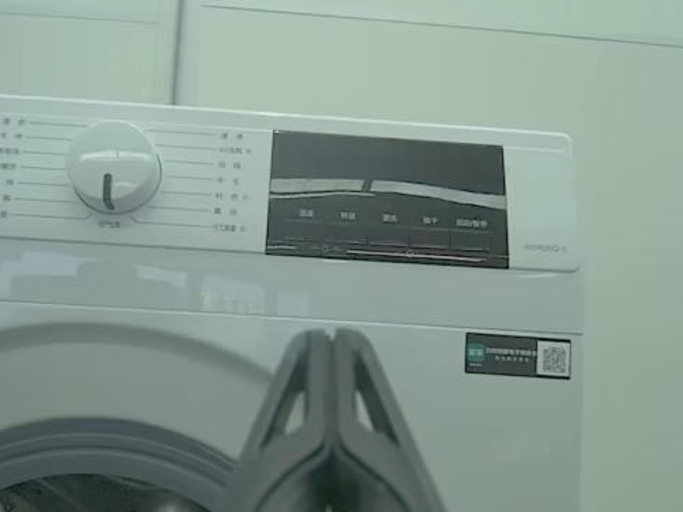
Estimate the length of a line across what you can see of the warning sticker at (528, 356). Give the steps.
Real size ≈ 6.5 cm
Opposite edges: (466, 353), (571, 359)
Apparent size = sqrt((571 - 466)^2 + (359 - 353)^2) = 105 px
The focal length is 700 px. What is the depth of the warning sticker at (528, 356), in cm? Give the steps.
Depth = focal length * real size / apparent size = 700 * 6.5 / 105 = 43.3 cm
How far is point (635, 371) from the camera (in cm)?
109.8
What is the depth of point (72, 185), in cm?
41.0
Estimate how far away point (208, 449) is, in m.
0.411
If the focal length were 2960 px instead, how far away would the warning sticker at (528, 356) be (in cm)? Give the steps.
Depth = focal length * real size / apparent size = 2960 * 6.5 / 105 = 183.2 cm
